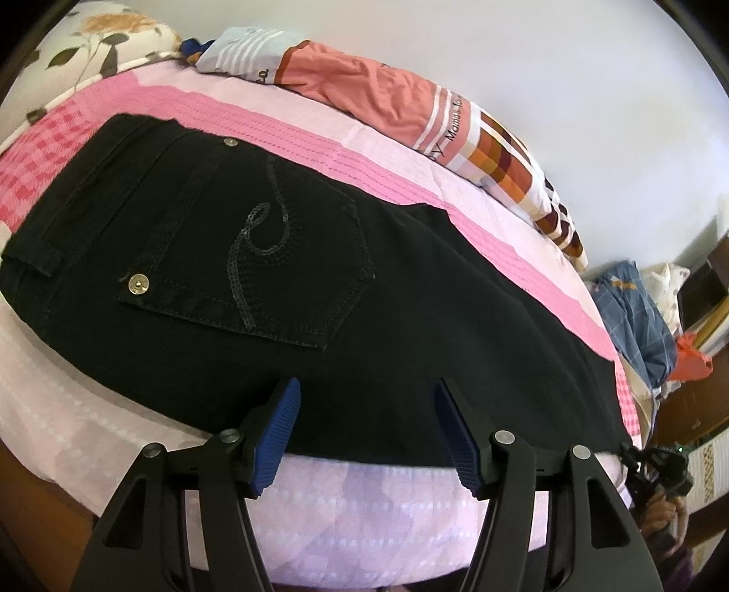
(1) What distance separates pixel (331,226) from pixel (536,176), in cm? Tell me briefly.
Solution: It comes to 58.5 centimeters.
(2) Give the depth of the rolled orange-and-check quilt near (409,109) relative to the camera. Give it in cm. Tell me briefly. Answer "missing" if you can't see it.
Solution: The camera is 39.5 centimeters from the rolled orange-and-check quilt near (409,109).
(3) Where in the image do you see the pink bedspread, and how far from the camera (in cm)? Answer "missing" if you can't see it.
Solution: (479,214), 41.3 centimeters
